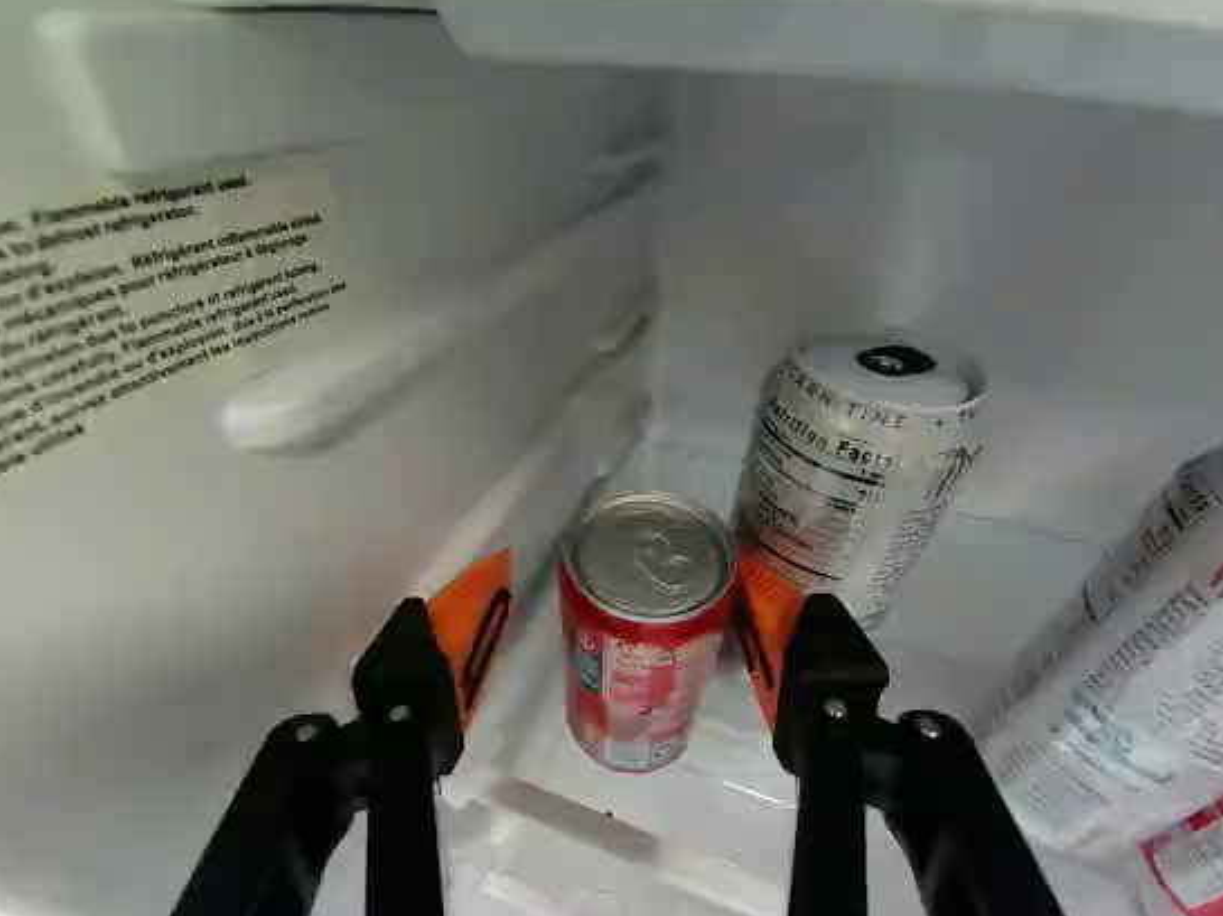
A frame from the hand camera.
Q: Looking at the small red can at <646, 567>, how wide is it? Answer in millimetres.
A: roughly 51 millimeters
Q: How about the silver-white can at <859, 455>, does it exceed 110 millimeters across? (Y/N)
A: N
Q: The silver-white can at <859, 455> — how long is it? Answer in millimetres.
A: roughly 86 millimeters
